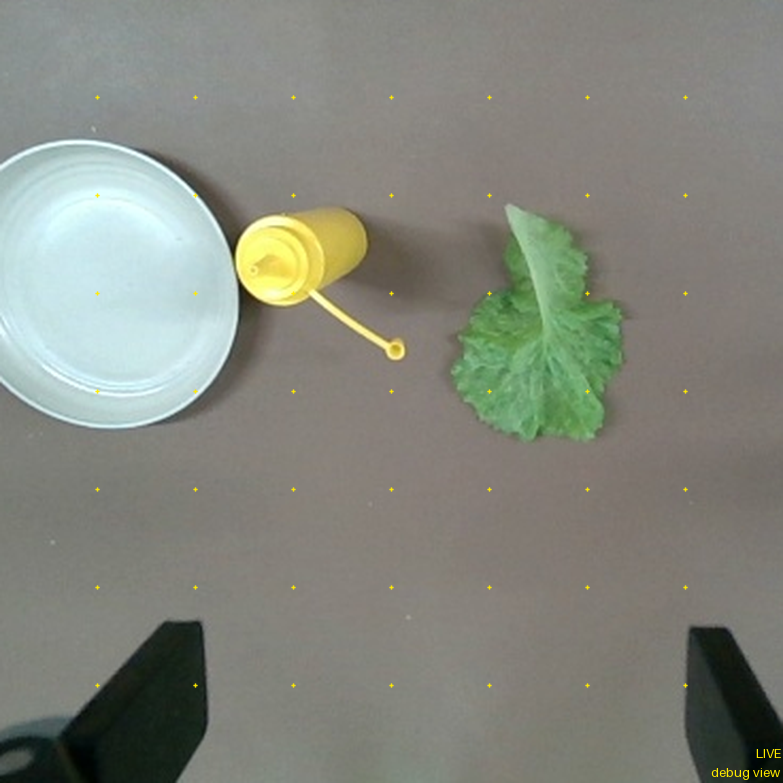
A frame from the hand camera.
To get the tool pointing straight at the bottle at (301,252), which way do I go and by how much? Move 9.2cm left and 7.7cm up.
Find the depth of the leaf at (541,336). Somewhere near 56.1cm.
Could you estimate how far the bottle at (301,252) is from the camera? The depth is 42.3cm.
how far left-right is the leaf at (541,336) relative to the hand 3.8cm right.
